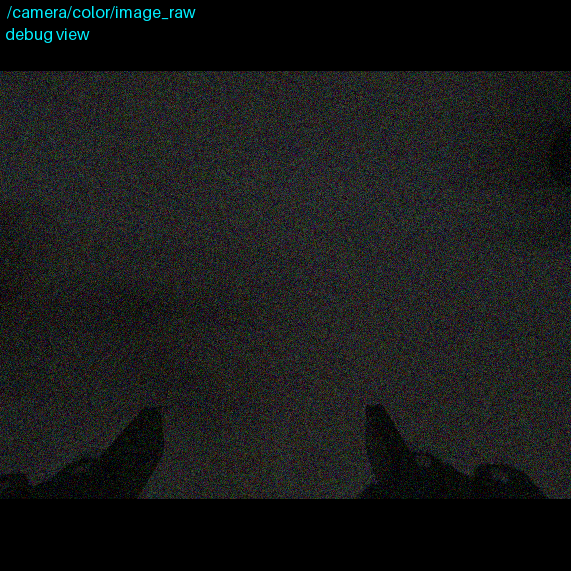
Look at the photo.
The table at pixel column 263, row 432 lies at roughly 65 cm from the camera.
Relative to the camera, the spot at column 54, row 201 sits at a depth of 56 cm.
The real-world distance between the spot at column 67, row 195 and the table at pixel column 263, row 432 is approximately 53 cm.
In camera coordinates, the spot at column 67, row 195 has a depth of 55 cm.
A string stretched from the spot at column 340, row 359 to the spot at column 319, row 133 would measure 38 cm.
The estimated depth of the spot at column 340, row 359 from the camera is 61 cm.
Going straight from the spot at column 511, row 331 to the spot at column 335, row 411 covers 34 cm.
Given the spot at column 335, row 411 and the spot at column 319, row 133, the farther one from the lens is the spot at column 335, row 411.
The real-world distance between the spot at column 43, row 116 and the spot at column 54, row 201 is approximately 13 cm.
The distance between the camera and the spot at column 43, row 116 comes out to 53 cm.
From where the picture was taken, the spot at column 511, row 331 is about 60 cm away.
